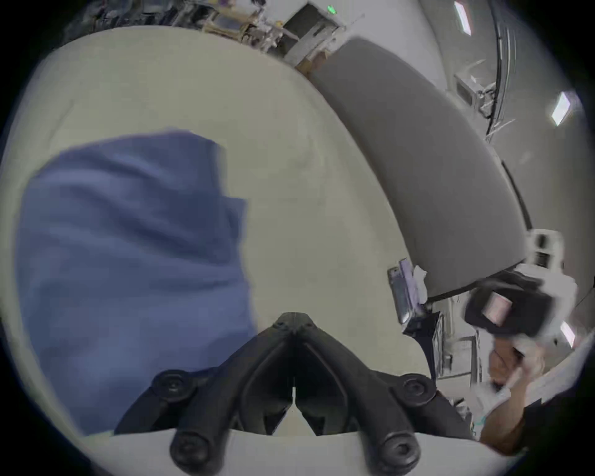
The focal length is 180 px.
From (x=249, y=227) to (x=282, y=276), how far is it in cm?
7.1

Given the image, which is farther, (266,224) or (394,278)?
(394,278)

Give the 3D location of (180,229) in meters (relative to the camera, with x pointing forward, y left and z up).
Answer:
(0.147, 0.114, 0.009)

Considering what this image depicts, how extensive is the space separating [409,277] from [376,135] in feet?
1.942

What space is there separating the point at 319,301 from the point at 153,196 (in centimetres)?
24.0

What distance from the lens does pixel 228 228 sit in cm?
18.3

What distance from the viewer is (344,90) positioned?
0.701 meters

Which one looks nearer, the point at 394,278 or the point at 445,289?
the point at 394,278

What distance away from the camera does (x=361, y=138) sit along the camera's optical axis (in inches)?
26.98

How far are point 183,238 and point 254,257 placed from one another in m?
0.079

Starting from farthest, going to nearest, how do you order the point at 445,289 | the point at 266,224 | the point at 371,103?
the point at 371,103 → the point at 445,289 → the point at 266,224

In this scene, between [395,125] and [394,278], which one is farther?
[395,125]

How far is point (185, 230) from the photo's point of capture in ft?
0.492

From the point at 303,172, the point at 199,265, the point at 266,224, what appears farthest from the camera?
the point at 303,172

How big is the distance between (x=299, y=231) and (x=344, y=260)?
102 millimetres

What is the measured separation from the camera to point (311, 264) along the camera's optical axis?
9.76 inches

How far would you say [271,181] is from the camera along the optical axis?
257mm

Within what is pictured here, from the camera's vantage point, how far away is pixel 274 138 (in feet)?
1.009

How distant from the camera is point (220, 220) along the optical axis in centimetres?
17.9

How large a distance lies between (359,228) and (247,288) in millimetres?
289

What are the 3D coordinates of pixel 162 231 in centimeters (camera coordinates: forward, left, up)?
(13.5, 12.8, 0.7)

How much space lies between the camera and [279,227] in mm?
235

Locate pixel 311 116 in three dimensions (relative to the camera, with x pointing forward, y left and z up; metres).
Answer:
(0.501, -0.045, 0.410)
